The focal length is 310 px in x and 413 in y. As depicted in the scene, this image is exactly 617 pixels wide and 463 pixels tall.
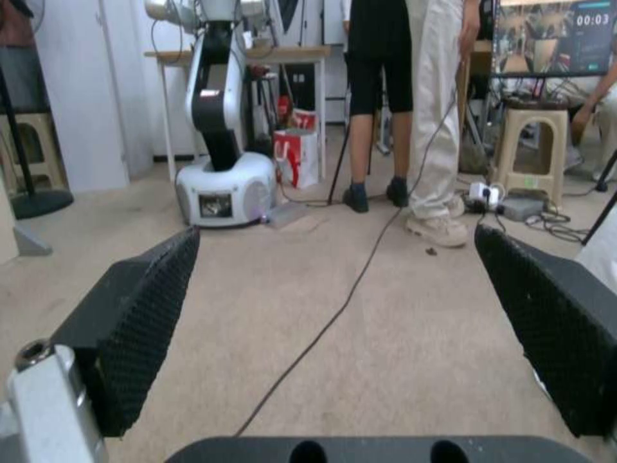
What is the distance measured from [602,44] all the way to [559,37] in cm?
22.9

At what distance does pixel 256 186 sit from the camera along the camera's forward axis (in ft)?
4.448

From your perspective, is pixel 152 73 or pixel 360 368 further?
pixel 152 73

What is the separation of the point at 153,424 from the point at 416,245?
1.072 metres

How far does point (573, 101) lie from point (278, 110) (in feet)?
6.380

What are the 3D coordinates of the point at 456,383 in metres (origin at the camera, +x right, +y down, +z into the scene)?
(0.371, 0.291, 0.776)

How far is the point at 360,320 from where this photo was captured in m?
0.968

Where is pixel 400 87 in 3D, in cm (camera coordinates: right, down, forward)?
(44.4, -51.8, 150.9)

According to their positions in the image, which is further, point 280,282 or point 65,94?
point 65,94

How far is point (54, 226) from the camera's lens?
138.8 centimetres

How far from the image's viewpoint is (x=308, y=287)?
1101 mm

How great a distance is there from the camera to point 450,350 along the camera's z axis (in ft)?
2.843

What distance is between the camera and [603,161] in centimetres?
197.7

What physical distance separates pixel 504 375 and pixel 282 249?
32.56 inches

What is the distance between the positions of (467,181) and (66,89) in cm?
221.5

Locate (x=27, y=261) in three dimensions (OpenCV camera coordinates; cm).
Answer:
(-107.5, 9.2, 116.9)

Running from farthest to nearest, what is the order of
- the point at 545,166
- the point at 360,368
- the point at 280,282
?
the point at 545,166
the point at 280,282
the point at 360,368

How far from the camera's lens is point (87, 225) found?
1.398 m

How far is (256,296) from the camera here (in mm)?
1052

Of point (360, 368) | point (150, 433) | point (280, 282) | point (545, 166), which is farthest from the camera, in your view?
point (545, 166)

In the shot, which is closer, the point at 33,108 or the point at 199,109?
the point at 199,109

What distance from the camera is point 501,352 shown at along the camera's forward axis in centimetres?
85.4

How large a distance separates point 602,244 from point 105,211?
1845mm
